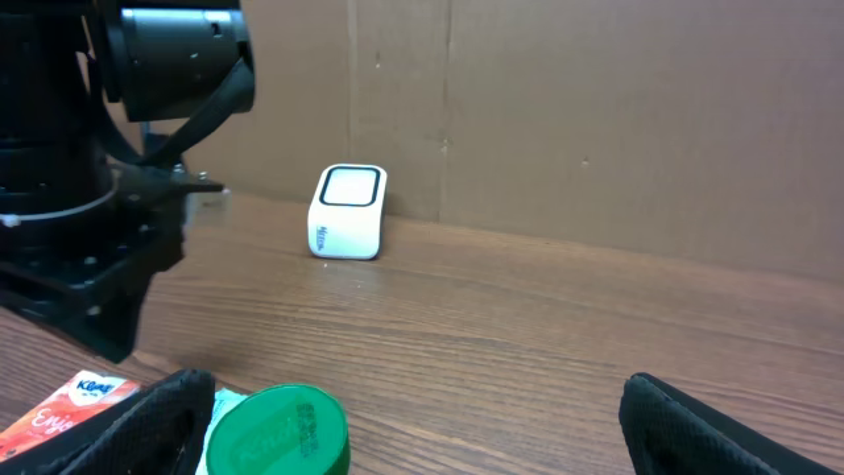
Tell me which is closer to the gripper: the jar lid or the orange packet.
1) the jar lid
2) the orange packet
1

